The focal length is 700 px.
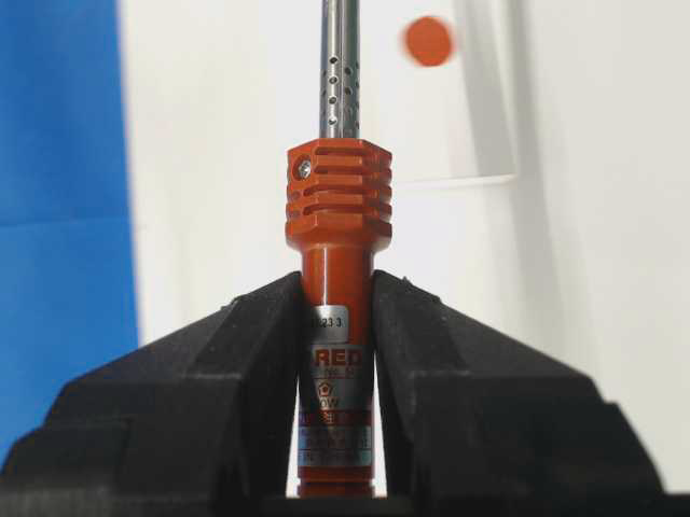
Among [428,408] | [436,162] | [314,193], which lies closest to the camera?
[428,408]

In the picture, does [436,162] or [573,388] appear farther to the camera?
[436,162]

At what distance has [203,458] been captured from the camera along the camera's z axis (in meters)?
0.068

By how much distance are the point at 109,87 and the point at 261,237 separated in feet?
0.280

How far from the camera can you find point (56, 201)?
10.74 inches

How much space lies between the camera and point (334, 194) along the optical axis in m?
0.149

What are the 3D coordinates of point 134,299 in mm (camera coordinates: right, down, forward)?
(-79, 12, 268)

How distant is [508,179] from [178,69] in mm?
134

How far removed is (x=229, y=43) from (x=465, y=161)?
10.3 cm

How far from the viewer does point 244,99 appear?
0.271m

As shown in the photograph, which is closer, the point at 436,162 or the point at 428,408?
the point at 428,408

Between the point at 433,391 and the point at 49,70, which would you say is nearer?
the point at 433,391

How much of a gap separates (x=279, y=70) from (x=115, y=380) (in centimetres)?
20.9

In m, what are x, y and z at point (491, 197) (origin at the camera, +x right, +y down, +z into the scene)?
(0.058, -0.027, 0.269)

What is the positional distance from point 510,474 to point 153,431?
0.036 m

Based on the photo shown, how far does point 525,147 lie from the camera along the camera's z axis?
0.271 m

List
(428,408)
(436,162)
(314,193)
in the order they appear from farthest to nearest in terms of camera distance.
1. (436,162)
2. (314,193)
3. (428,408)

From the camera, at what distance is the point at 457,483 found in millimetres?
66

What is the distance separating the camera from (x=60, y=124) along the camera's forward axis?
0.901 feet

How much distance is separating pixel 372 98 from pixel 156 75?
85 mm

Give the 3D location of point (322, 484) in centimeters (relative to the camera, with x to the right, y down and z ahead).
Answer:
(-0.4, 4.4, 14.3)

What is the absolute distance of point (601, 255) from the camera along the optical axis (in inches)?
10.58

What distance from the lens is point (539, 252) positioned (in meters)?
0.268
